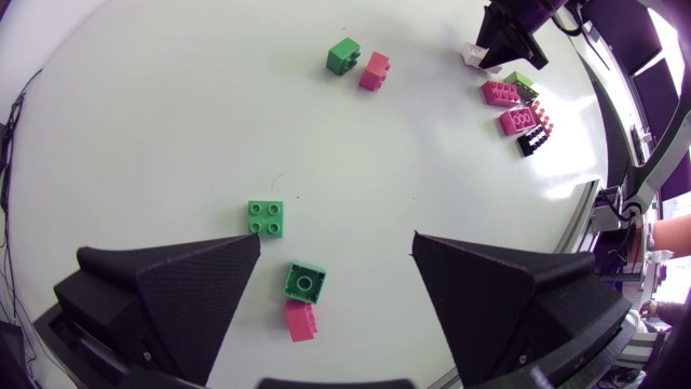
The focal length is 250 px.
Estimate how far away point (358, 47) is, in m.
0.24
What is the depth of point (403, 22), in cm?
29.9
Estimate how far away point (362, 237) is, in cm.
23.2
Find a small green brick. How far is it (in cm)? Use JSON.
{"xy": [265, 211], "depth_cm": 20.7}
